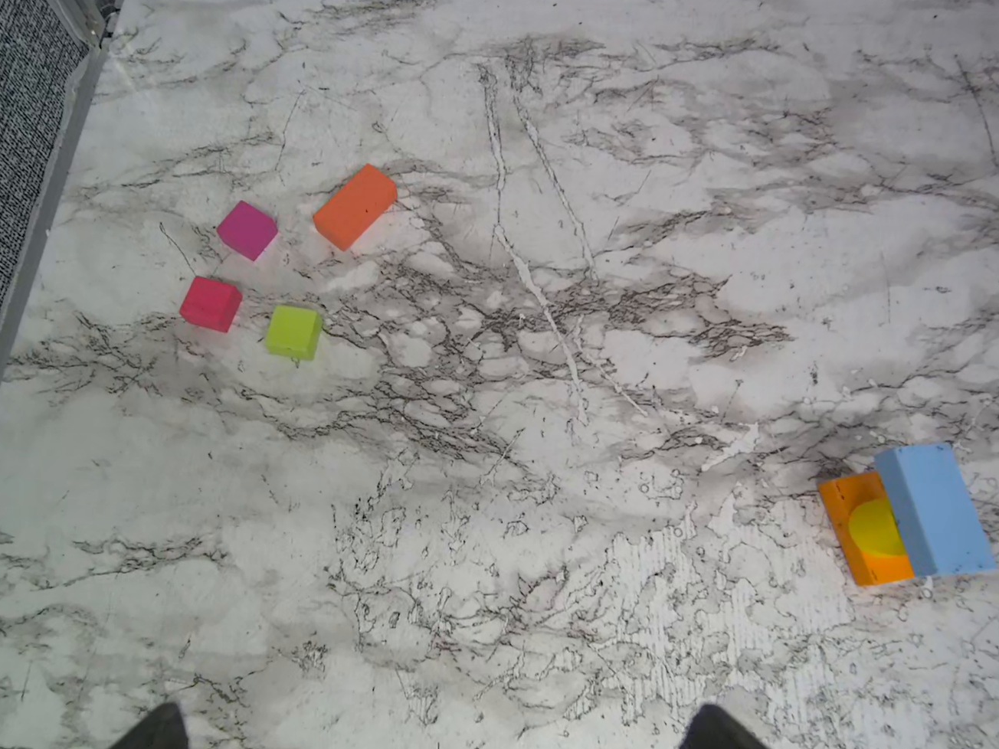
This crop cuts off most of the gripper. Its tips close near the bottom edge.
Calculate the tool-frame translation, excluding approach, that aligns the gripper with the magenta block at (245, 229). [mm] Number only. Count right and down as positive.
[-132, -49]
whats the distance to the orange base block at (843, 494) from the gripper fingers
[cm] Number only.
31.8
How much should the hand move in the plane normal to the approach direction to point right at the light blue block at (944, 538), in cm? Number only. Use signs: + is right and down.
[+24.9, +6.2]
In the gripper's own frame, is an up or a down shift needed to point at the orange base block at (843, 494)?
down
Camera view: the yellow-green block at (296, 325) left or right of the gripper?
left
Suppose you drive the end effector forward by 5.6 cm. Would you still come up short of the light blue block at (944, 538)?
Yes.
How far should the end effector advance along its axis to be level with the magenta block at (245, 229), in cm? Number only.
34.2
